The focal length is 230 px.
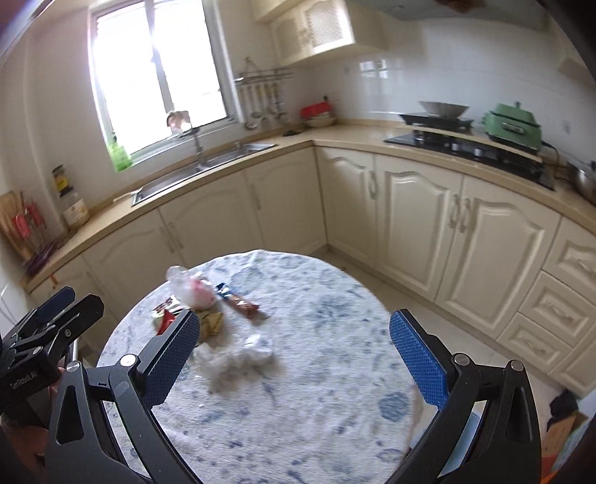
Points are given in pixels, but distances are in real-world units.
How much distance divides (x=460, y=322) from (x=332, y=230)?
0.900 metres

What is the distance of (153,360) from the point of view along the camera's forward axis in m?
0.066

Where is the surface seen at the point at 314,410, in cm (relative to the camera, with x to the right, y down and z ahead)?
(2.6, 19.5, 21.8)

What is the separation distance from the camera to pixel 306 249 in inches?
54.70

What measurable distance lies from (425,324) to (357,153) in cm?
86.4

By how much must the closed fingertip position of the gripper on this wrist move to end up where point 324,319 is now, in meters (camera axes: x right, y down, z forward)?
(0.046, 0.077, 0.200)

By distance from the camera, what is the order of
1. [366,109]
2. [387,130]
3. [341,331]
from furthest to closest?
[366,109]
[387,130]
[341,331]

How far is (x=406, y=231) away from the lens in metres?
0.917

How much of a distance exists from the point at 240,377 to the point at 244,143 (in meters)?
1.438

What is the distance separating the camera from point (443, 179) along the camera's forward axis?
65.4cm

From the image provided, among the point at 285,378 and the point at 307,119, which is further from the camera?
the point at 307,119

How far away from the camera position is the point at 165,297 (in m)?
0.431

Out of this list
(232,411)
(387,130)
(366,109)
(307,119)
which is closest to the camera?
(232,411)

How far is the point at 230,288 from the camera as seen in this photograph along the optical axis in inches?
16.61

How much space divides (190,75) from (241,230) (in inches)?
46.17

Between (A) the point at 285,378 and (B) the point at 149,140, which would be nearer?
(A) the point at 285,378

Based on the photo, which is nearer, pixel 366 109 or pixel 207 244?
pixel 207 244

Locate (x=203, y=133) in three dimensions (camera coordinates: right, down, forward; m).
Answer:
(-0.577, -0.723, 1.290)

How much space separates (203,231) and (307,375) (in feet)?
2.855

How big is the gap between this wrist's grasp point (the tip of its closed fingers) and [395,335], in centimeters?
5.9

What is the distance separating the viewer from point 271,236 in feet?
3.976

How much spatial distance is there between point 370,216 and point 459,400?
108.4 centimetres

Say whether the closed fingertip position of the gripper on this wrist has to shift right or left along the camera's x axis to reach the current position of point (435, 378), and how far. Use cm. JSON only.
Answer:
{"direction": "right", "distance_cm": 5.0}

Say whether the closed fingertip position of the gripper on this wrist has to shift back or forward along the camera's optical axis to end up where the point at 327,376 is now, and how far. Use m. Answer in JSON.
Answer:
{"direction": "forward", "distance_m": 0.123}

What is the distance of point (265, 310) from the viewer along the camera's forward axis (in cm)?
36.7

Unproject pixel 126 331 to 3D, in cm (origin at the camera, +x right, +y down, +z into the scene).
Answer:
(-34.7, 18.2, 36.2)

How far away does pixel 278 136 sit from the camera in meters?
1.405
